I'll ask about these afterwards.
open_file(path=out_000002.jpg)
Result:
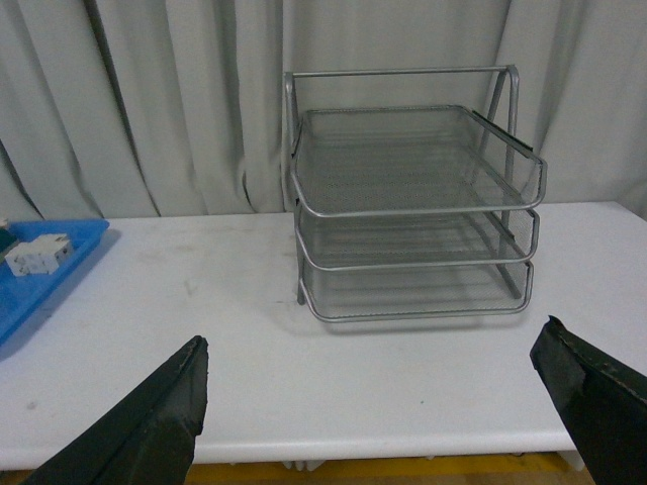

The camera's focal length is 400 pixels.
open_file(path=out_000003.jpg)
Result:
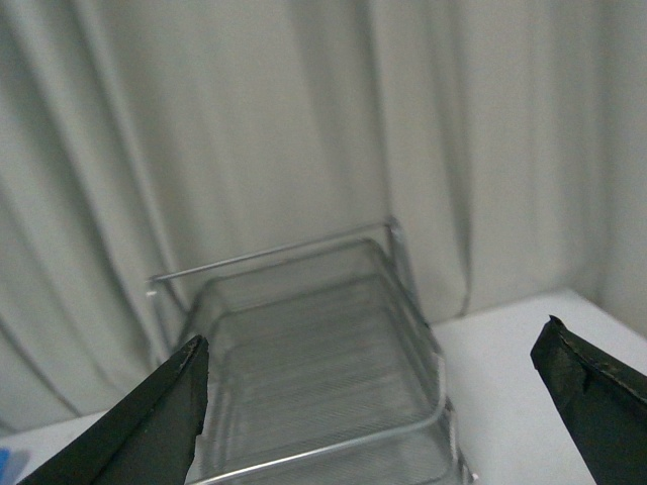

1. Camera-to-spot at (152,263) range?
0.552 metres, roughly.
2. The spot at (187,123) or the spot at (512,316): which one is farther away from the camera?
The spot at (512,316), I'd say.
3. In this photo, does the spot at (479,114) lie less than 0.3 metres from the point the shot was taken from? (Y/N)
N.
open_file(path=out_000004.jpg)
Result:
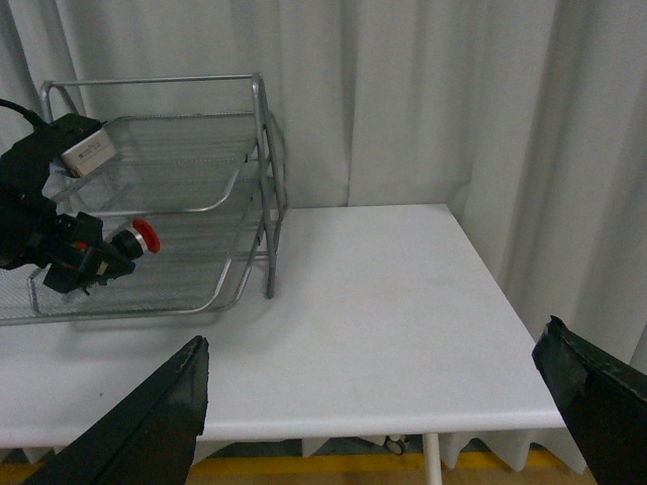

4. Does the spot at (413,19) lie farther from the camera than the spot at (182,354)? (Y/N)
Y.
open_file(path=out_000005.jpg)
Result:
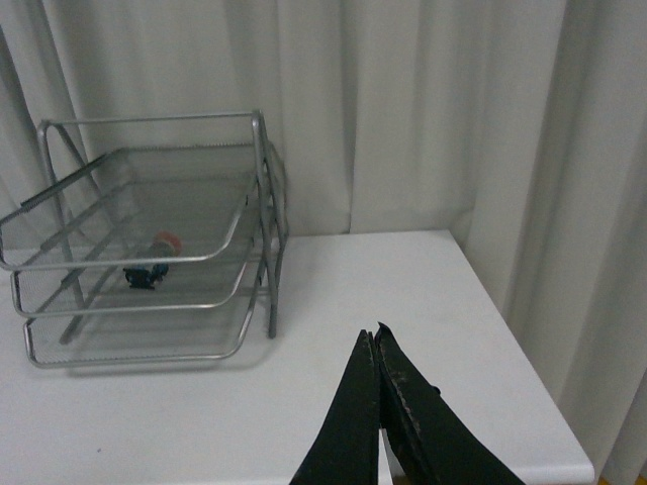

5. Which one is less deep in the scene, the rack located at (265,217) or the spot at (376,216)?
The rack located at (265,217) sits closer.
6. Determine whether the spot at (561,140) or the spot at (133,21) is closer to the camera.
The spot at (133,21) is closest.
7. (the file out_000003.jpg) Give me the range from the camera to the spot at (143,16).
I'd estimate 0.453 metres.
